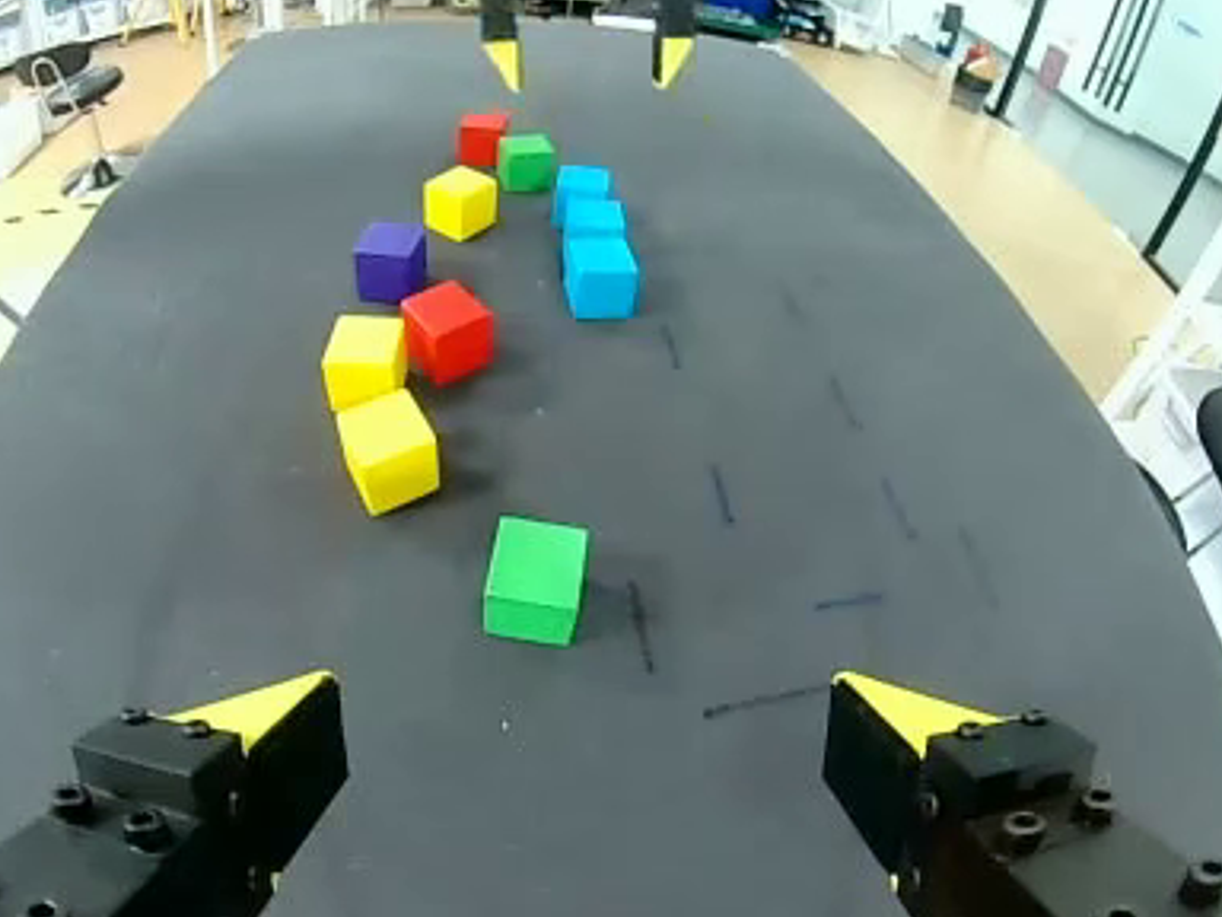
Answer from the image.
Could a parallel gripper set to 5 centimetres close around the green cube @ (536, 558)? True or false? -> true
Work out how far the red cube @ (450, 329) is from the camera's viewpoint. Don't use digits. -> twenty-eight centimetres
